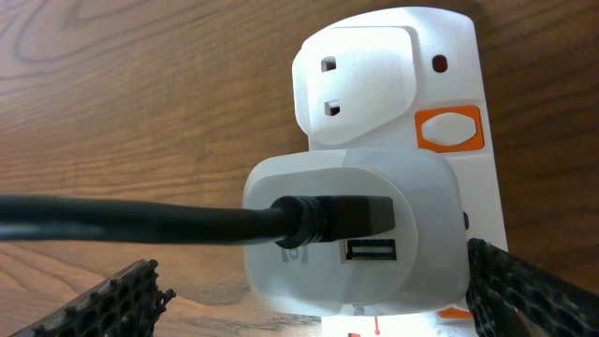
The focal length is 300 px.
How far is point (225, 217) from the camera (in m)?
0.041
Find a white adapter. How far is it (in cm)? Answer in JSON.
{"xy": [391, 116], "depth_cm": 11.0}
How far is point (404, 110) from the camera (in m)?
0.108
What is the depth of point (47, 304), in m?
0.252
